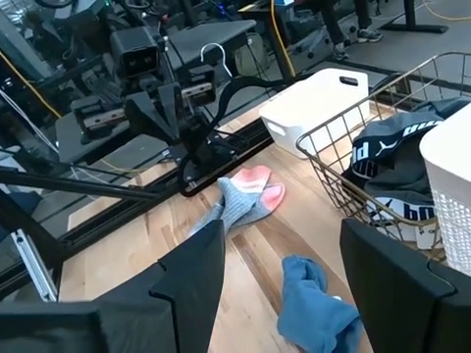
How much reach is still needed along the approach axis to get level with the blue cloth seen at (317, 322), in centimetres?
14.9 cm
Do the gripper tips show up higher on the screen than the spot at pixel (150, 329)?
yes
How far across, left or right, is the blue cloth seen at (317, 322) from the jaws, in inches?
right 1.9 in
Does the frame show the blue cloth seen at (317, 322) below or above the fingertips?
below
